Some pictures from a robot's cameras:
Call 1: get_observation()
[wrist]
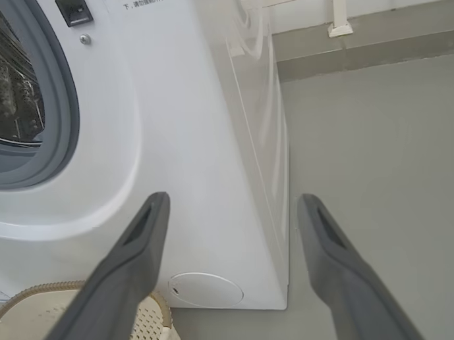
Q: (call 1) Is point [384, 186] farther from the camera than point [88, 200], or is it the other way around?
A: Of point [384, 186] and point [88, 200], the one farther from the camera is point [384, 186].
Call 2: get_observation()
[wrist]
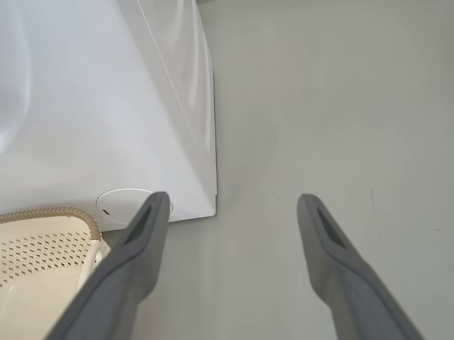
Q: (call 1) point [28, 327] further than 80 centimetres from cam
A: no
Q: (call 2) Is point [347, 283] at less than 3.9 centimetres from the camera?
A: no
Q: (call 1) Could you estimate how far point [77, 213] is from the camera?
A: The picture puts point [77, 213] at a depth of 39.6 centimetres.
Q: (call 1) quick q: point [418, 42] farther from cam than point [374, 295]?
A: yes
